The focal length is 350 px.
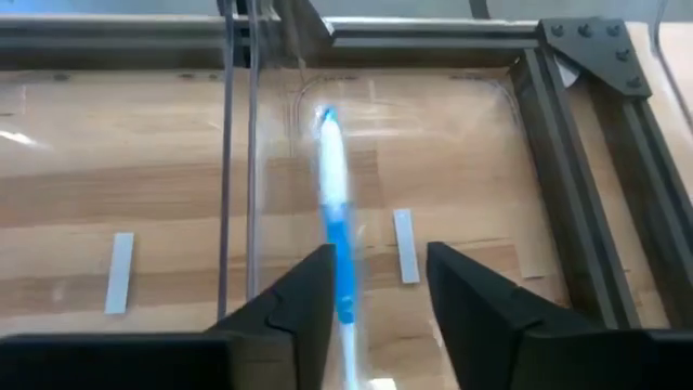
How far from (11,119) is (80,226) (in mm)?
76

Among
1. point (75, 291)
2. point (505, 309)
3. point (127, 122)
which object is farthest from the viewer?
point (127, 122)

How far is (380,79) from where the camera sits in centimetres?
22.0

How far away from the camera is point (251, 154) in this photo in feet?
0.638

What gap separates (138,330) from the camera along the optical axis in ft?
0.531

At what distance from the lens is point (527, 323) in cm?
5.9

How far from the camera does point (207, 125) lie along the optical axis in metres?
0.200

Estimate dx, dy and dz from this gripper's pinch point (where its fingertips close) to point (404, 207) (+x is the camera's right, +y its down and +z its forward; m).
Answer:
(0.017, -0.011, 0.084)

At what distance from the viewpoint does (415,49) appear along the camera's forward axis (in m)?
0.214

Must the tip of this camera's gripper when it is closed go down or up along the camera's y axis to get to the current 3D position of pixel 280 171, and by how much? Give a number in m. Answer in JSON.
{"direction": "up", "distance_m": 0.031}

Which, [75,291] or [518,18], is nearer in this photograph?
[75,291]

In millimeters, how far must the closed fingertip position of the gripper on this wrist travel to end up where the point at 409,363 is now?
86

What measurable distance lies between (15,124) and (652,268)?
354mm

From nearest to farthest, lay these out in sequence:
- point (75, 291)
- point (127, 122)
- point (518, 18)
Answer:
point (75, 291) < point (127, 122) < point (518, 18)

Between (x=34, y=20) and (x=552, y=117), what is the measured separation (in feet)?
0.984

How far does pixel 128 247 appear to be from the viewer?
0.174 metres

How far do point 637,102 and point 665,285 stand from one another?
0.110m

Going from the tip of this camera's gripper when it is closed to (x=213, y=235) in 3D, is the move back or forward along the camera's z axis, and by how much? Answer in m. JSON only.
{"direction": "forward", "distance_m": 0.071}

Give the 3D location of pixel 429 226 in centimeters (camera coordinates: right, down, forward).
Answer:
(4.1, 1.8, 19.1)

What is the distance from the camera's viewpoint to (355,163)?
20.0 centimetres

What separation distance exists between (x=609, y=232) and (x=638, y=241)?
23 millimetres

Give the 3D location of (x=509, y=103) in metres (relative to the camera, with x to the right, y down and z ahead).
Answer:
(0.098, -0.057, 0.220)

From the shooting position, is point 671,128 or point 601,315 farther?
point 671,128

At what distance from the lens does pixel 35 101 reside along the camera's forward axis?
0.636 feet

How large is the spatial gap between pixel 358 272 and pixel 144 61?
6.87 inches

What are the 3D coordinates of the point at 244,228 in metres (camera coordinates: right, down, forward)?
(-0.057, 0.018, 0.183)

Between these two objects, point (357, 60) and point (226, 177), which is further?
point (357, 60)
